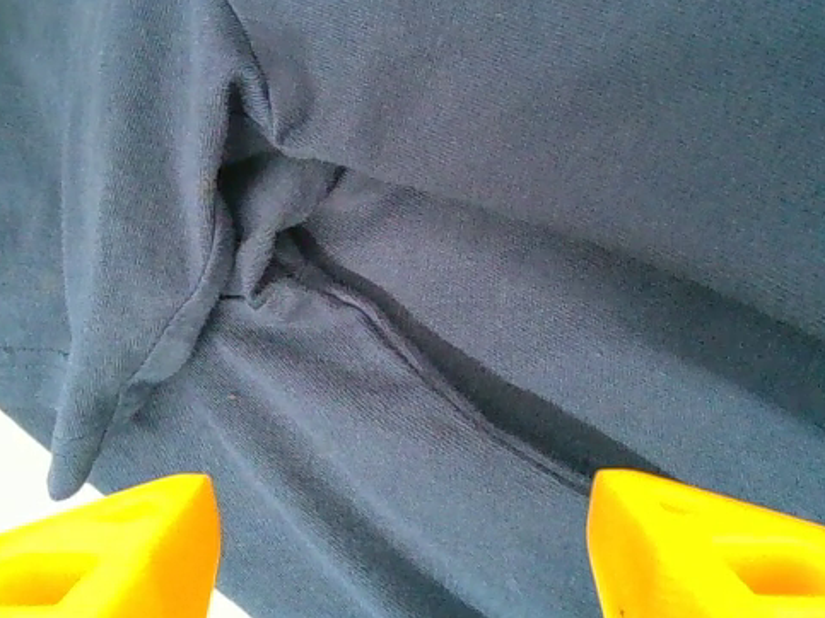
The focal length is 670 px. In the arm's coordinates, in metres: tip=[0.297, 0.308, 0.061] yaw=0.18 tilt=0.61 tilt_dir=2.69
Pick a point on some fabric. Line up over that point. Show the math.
Fabric: pixel (392, 188)
Going straight down, the gripper lands at: (511, 411)
Offset right in the image: about -0.026 m
Offset up in the image: about 0.043 m
Image right, in the arm's axes = (cos(yaw), sin(yaw)) = (cos(0.18), sin(0.18)) = (0.984, 0.179)
Image up, in the arm's axes = (-sin(yaw), cos(yaw)) = (-0.179, 0.984)
Move = offset right * image right + offset up * image up = -0.026 * (0.984, 0.179) + 0.043 * (-0.179, 0.984) = (-0.033, 0.038) m
Target = tip + move = (0.297, 0.308) + (-0.033, 0.038) = (0.264, 0.346) m
Length of the move = sqrt((-0.033)^2 + 0.038^2) = 0.050 m
Lined up before moving (within 0.02 m)? 0.050 >= 0.02, so no
